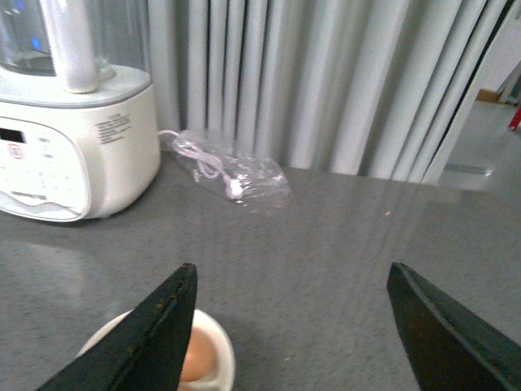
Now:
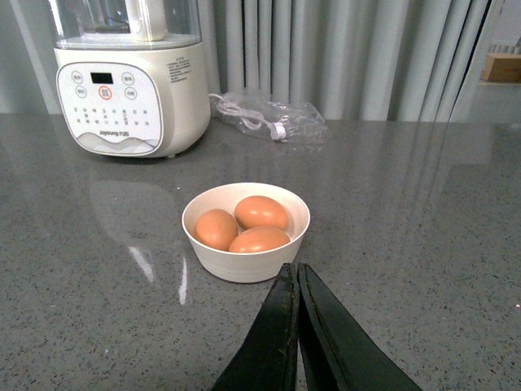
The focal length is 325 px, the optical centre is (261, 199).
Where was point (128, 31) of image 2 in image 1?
[54, 74]
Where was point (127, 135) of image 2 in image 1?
[45, 199]
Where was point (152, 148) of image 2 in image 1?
[76, 216]
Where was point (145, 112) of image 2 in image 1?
[66, 177]
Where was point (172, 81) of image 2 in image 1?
[103, 142]
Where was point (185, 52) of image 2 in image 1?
[122, 108]
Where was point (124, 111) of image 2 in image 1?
[40, 174]
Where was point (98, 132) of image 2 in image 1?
[9, 192]
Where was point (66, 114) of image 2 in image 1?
out of view
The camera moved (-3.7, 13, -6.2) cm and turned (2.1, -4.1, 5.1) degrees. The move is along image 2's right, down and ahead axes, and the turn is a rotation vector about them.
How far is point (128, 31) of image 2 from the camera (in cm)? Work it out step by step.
Match in image 1: (54, 74)
Lens distortion: small
Without the rotation = (54, 74) rotated by (-2.1, 4.1, -5.1) degrees = (78, 109)
Shift in y = 109 − 31 = 78 px
Pixels from centre = 109 − 199 = -90 px
Depth = (focal length × move down − pixels from centre × move ahead) / shift = (325 × 13 − (-90) × (-6.2)) / 78 = (4225 − 558) / 78 = 3667 / 78 = 47.0 cm
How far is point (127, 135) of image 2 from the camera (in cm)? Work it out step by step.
Match in image 1: (45, 199)
Lens distortion: small
Without the rotation = (45, 199) rotated by (-2.1, 4.1, -5.1) degrees = (78, 228)
Shift in y = 228 − 135 = 93 px
Pixels from centre = 228 − 199 = 29 px
Depth = (focal length × move down − pixels from centre × move ahead) / shift = (325 × 13 − 29 × (-6.2)) / 93 = (4225 − (-179.8)) / 93 = 4404.8 / 93 = 47.4 cm
